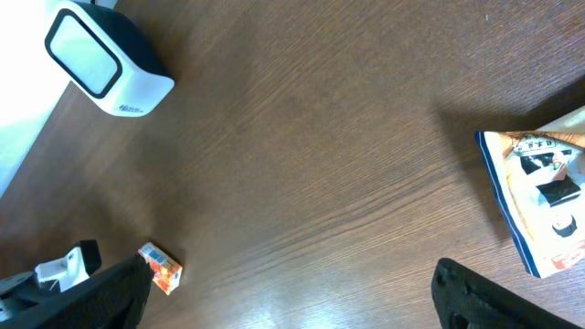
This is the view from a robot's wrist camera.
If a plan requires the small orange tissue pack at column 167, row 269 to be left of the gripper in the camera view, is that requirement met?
Yes
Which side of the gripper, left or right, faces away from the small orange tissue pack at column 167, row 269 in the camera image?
Right
